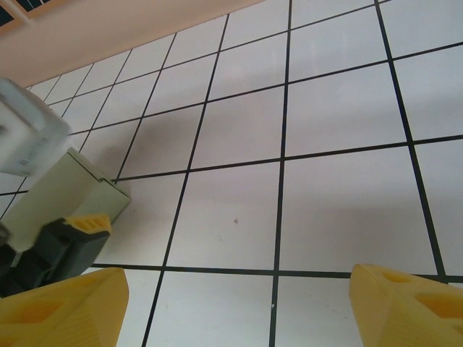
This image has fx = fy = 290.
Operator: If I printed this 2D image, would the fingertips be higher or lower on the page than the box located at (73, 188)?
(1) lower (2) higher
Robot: (1)
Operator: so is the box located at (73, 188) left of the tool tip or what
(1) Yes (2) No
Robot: (1)
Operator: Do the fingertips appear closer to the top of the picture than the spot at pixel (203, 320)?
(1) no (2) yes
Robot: (2)
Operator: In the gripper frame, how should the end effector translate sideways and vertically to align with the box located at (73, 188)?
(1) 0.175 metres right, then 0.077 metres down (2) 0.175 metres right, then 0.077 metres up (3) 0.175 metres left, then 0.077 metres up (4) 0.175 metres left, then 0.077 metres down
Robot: (4)
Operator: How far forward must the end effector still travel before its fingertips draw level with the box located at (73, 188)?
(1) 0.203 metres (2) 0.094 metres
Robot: (1)
